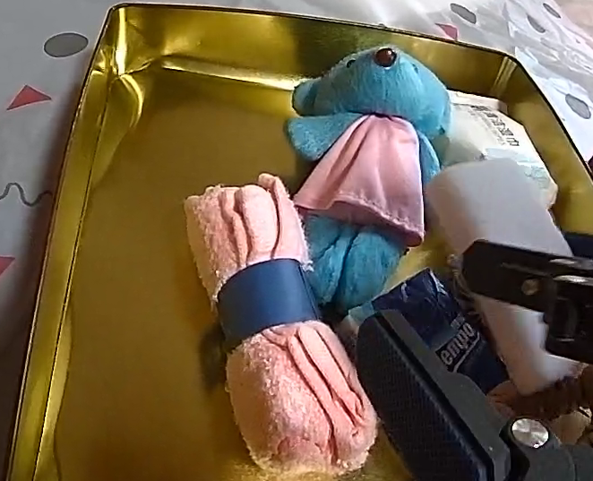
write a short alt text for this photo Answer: a gold tray holding a blue teddy bear, a rolled pink towel and a few other small items, with a black gripper in front.
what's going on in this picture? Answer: a black gripper is reaching over a shiny gold tray where a blue teddy in a pink cape lies next to a rolled pink towel, some packets and a white block-like object.
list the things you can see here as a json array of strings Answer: ["gold tray", "blue teddy bear with pink cape", "rolled pink towel with blue band", "dark blue packet", "white packet", "white block-like object", "black gripper", "white patterned tablecloth"]
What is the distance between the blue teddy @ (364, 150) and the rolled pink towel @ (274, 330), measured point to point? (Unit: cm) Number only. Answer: 10.9
